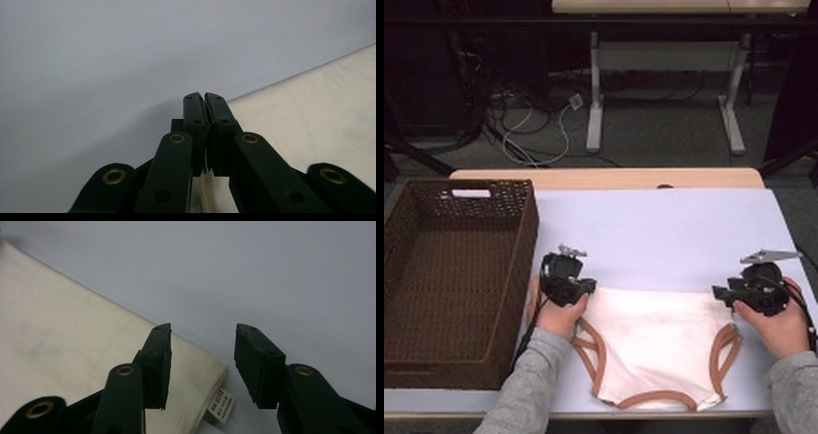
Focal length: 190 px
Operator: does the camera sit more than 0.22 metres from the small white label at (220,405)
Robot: No
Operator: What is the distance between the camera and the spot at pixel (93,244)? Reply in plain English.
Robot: From the lens, the spot at pixel (93,244) is about 0.199 metres away.
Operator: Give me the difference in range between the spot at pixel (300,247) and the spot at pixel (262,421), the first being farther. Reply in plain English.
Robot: Depth-wise, the spot at pixel (300,247) exceeds the spot at pixel (262,421) by 0.053 metres.
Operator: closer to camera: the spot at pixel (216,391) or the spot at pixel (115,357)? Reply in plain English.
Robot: Between the spot at pixel (216,391) and the spot at pixel (115,357), the one that comes first in depth is the spot at pixel (216,391).
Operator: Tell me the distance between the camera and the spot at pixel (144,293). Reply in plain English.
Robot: The spot at pixel (144,293) lies at roughly 0.164 metres from the camera.
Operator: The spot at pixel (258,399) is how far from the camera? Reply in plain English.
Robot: From where the picture was taken, the spot at pixel (258,399) is about 0.075 metres away.
